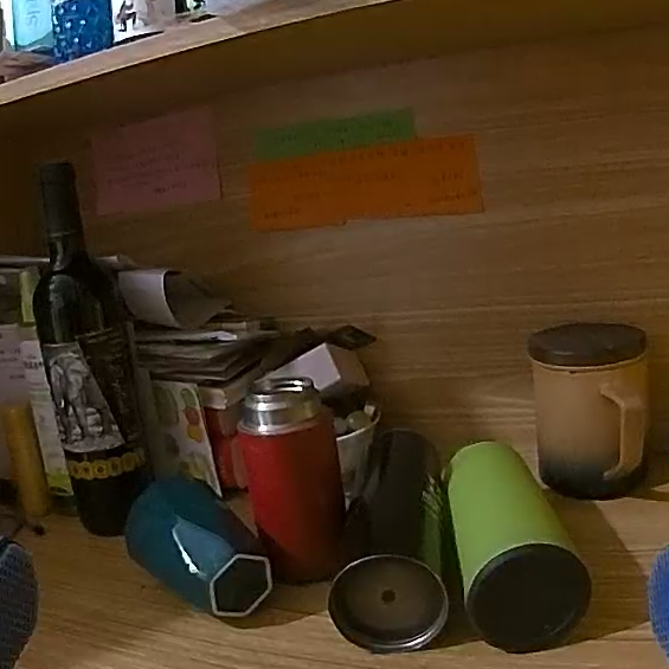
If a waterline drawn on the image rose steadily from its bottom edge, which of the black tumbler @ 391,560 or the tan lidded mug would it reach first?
the black tumbler
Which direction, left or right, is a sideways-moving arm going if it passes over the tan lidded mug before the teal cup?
left
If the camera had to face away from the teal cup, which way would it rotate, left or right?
right
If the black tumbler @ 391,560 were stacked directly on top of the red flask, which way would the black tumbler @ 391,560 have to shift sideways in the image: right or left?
left
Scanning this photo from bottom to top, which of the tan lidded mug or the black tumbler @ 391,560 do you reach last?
the tan lidded mug
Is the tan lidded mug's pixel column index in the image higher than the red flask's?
yes
